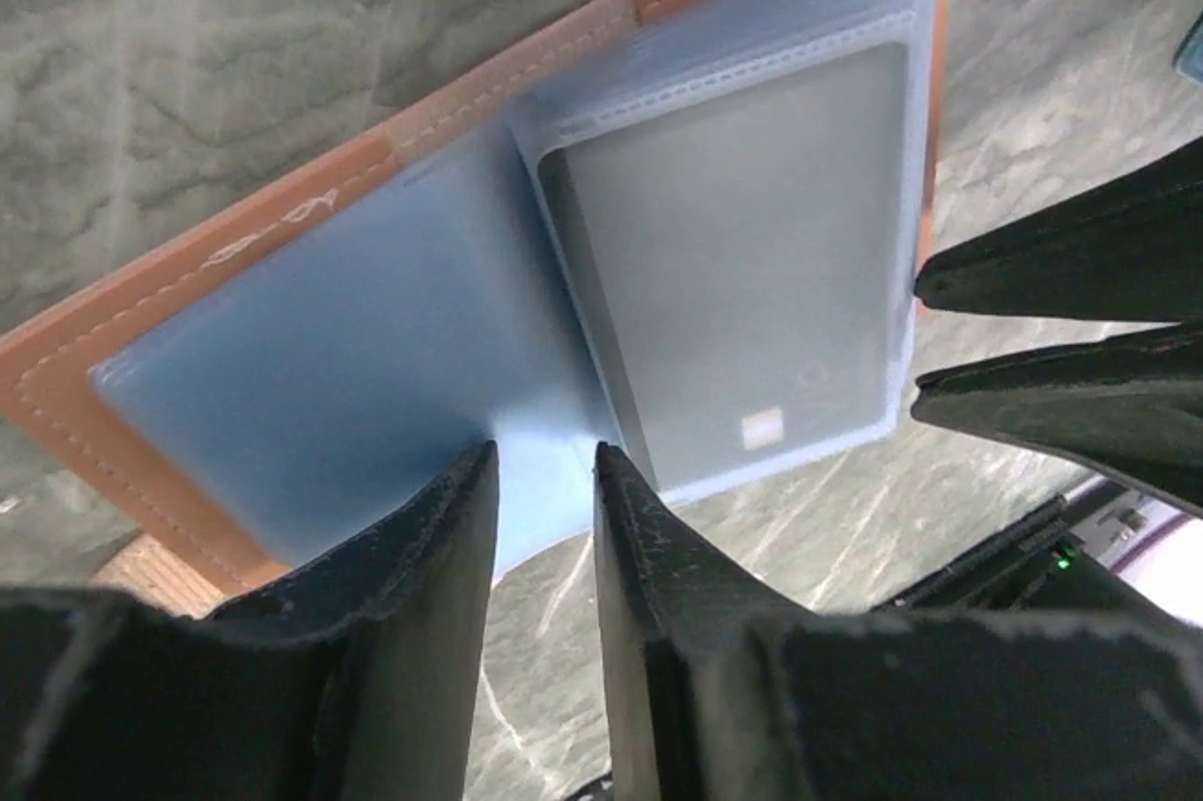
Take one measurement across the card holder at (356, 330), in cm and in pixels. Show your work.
Real size ≈ 13.7 cm
Opposite edges: (120, 506), (928, 128)
Apparent size = sqrt((928 - 120)^2 + (506 - 128)^2) = 892 px
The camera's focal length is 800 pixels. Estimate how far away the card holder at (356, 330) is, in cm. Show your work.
Distance from the camera = focal length * real size / apparent size = 800 * 13.7 / 892 = 12.3 cm
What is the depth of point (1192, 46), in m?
0.210
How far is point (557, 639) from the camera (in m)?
0.210
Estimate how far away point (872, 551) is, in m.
0.293
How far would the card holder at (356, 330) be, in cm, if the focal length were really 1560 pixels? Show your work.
Distance from the camera = focal length * real size / apparent size = 1560 * 13.7 / 892 = 24.0 cm
